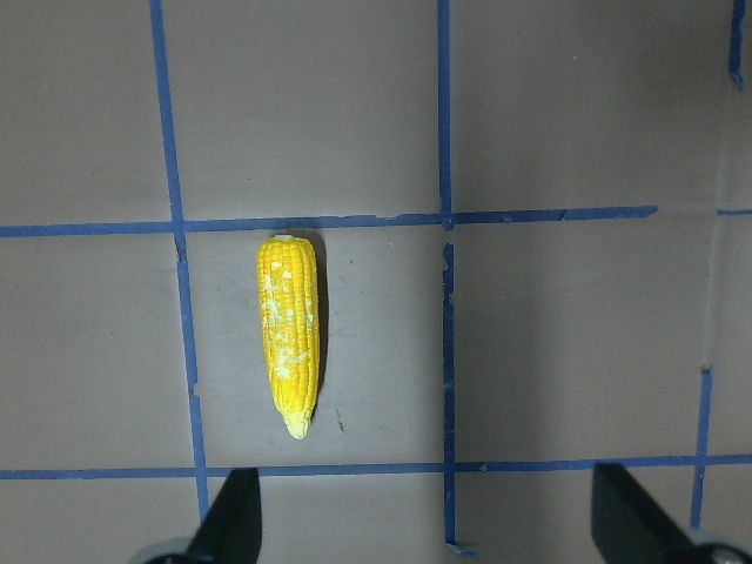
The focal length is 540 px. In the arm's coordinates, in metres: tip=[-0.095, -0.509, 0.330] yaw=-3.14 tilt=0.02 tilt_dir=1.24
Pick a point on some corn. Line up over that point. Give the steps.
Corn: pixel (286, 261)
Going straight down, the gripper lands at: (398, 298)
Error right in the picture ≈ -0.091 m
Error up in the picture ≈ 0.040 m
Picture right, in the arm's axes = (cos(yaw), sin(yaw)) = (cos(-3.14), sin(-3.14)) = (-1.000, -0.002)
Picture up, in the arm's axes = (-sin(yaw), cos(yaw)) = (0.002, -1.000)
Move = error right · picture right + error up · picture up = -0.091 · (-1.000, -0.002) + 0.040 · (0.002, -1.000) = (0.091, -0.040) m
Target = tip + move = (-0.095, -0.509) + (0.091, -0.040) = (-0.004, -0.549) m
Distance to move = √(0.091² + (-0.040)²) = 0.099 m
Lined up before the move (within 0.02 m)? 0.099 ≥ 0.02, so no
